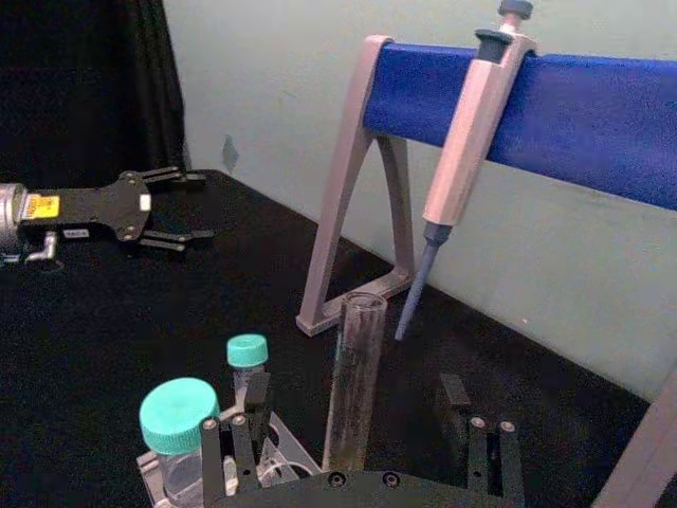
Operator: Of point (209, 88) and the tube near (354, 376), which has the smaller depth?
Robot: The tube near (354, 376).
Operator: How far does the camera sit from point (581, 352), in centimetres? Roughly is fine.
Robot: 39 cm.
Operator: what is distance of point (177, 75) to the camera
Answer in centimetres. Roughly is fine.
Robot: 89 cm.
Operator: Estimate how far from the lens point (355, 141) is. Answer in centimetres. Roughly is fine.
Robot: 35 cm.
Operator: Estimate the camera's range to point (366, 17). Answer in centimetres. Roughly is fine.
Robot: 47 cm.
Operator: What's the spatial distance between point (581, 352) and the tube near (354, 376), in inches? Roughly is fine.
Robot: 13 in.
